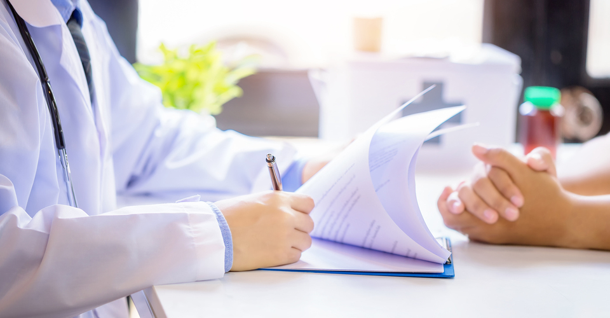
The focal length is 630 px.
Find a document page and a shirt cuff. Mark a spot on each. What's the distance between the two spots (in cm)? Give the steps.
Document page: at (356, 260), depth ≈ 80.2 cm
Shirt cuff: at (224, 237), depth ≈ 76.6 cm
Gap across the image ≈ 16.6 cm
Depth gap = 80.2 − 76.6 = 3.6 cm
Distance = √(gap across the image² + depth gap²) = √(16.6² + 3.6²) = 17.0 cm
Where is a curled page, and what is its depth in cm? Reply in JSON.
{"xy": [378, 189], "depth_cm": 83.1}
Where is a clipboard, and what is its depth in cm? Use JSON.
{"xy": [398, 273], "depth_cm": 76.2}
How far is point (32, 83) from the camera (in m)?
0.788
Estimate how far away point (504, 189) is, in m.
0.903
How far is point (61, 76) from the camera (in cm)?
91.6
